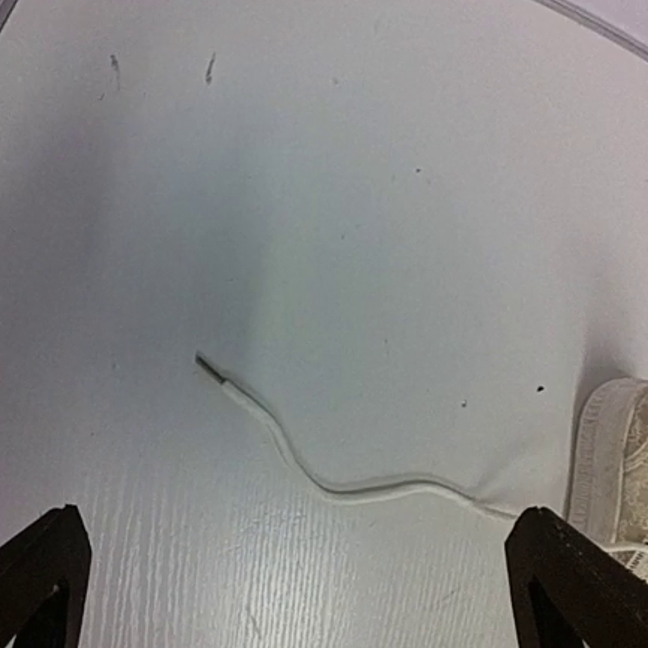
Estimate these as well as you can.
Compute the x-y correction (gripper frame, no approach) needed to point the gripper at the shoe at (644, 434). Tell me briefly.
Shift 0.208 meters to the right and 0.107 meters down.
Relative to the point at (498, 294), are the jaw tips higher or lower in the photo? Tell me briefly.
The jaw tips are lower in the photo.
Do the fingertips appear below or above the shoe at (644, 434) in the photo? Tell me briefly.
The fingertips appear below the shoe at (644, 434) in the photo.
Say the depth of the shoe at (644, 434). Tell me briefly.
The camera is 0.255 meters from the shoe at (644, 434).
